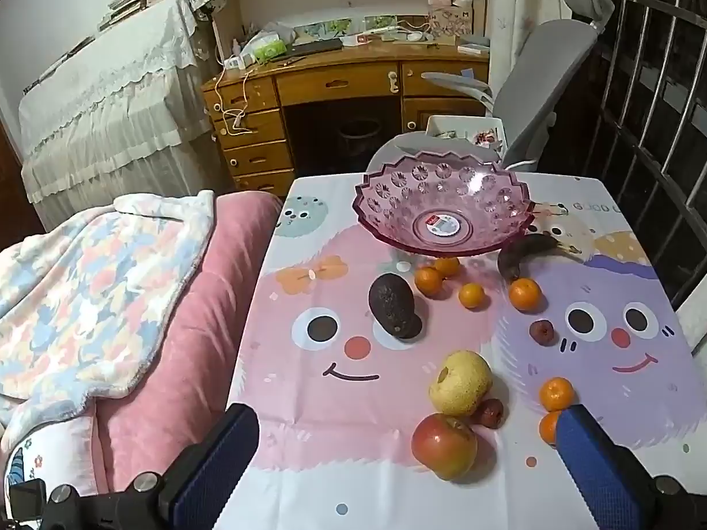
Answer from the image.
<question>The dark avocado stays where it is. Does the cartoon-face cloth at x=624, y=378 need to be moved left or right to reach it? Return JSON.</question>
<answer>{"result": "left"}</answer>
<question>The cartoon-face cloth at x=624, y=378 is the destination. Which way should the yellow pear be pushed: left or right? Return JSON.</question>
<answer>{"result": "right"}</answer>
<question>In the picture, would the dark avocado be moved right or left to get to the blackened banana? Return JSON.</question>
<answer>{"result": "right"}</answer>
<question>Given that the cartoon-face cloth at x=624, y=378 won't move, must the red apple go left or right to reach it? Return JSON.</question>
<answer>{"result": "right"}</answer>
